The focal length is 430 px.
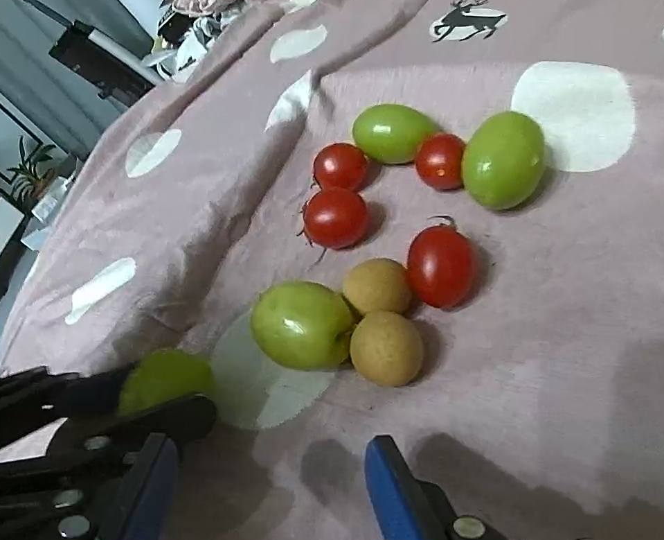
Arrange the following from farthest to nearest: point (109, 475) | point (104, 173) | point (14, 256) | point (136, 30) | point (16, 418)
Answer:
point (14, 256) > point (136, 30) > point (104, 173) > point (16, 418) > point (109, 475)

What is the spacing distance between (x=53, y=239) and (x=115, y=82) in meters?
1.066

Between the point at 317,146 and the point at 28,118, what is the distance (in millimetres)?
2442

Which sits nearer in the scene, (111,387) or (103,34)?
(111,387)

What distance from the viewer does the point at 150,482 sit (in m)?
0.080

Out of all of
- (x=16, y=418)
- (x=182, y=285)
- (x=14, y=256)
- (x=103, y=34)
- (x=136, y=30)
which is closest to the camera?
(x=16, y=418)

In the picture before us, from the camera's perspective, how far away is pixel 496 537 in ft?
0.220

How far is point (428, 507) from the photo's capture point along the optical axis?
78 mm

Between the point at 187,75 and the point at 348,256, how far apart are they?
15.94 inches

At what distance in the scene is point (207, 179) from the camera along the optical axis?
315 mm

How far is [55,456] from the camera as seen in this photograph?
0.104 meters

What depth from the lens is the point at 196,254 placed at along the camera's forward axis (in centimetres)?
21.5

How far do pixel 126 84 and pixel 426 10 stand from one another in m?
1.197

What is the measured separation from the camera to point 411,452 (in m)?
0.134

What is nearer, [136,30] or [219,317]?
[219,317]

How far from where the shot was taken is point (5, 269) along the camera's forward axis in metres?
1.635

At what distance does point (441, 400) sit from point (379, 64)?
241 millimetres

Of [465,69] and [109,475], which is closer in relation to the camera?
[109,475]

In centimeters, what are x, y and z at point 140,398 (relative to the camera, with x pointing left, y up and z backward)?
(7.4, -4.9, -14.7)

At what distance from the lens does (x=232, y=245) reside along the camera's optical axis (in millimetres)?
229

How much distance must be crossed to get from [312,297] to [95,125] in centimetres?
214.2

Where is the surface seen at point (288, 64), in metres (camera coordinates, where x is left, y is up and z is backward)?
(0.037, 0.206, -0.387)

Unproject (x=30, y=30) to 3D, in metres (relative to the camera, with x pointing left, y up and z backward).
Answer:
(1.229, 1.123, -1.288)
